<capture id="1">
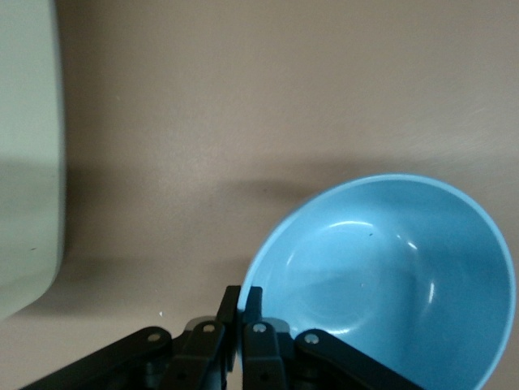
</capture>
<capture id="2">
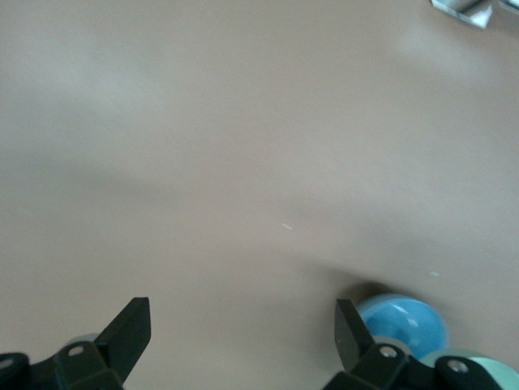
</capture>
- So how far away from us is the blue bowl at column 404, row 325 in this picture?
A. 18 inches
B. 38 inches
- A
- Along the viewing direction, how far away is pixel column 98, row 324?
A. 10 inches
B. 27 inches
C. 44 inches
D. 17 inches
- D
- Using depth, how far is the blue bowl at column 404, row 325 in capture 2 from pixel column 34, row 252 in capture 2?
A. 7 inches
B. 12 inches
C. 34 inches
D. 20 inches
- D
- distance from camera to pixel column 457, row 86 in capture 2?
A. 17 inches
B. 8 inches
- A
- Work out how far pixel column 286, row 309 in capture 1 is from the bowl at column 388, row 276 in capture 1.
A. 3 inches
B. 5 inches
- A
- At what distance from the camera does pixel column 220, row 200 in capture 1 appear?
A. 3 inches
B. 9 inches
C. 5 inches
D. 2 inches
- B
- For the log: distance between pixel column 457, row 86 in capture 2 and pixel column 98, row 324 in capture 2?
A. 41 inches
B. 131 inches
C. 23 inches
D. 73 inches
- C
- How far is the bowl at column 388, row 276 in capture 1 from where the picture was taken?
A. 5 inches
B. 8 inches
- B
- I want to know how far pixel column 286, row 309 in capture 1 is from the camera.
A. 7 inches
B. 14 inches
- A
